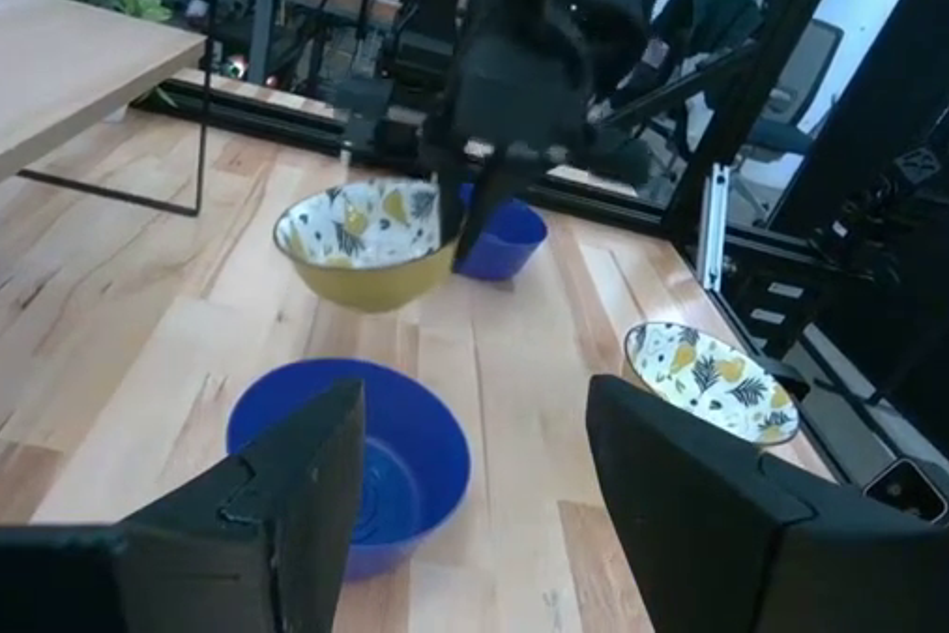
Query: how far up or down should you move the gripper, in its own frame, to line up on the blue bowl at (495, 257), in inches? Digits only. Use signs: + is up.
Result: -3.7
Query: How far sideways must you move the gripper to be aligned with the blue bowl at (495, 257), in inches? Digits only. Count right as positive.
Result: 2.0
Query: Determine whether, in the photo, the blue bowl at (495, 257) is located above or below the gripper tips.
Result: above
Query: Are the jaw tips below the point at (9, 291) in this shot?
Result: yes
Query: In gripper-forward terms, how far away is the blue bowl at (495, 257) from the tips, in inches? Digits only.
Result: 17.2
